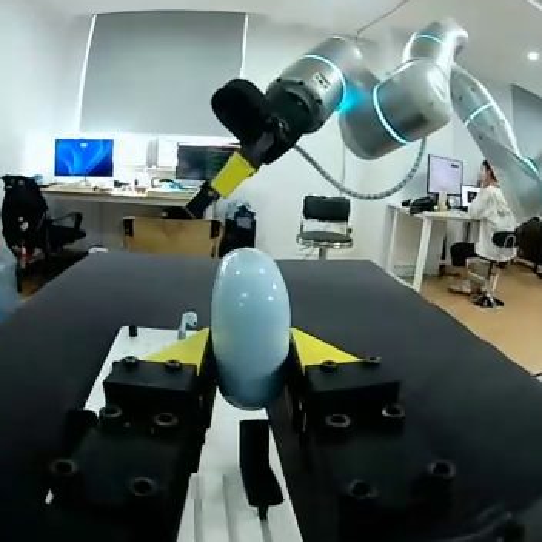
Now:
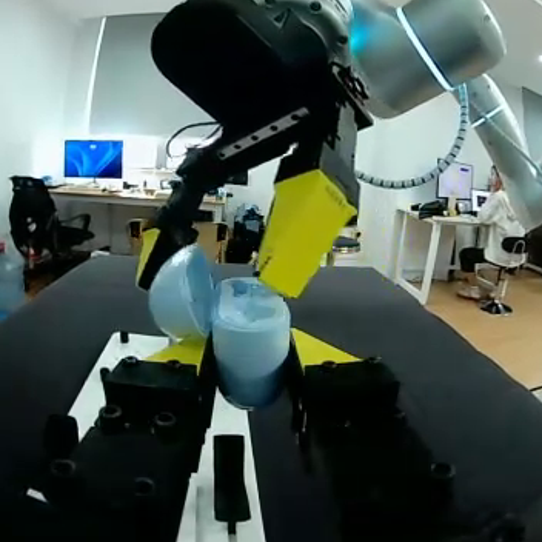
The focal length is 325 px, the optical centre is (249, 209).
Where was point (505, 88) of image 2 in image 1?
[493, 86]
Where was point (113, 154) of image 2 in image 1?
[103, 152]
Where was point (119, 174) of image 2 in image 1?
[110, 172]
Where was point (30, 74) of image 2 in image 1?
[21, 72]
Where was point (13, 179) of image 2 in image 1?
[4, 178]
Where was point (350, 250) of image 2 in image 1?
[342, 245]
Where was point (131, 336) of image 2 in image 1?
[140, 330]
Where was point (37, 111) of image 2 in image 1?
[28, 109]
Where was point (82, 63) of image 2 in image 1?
[73, 61]
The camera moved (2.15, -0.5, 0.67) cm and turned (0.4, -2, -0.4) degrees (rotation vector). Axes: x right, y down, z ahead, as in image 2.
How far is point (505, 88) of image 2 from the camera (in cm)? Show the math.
Match in image 1: (493, 86)
Lens distortion: too large to triangulate
Depth by eye ≈ 278.6 cm
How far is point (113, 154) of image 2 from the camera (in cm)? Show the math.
Match in image 1: (103, 152)
Lens distortion: too large to triangulate
Depth by eye ≈ 258.0 cm
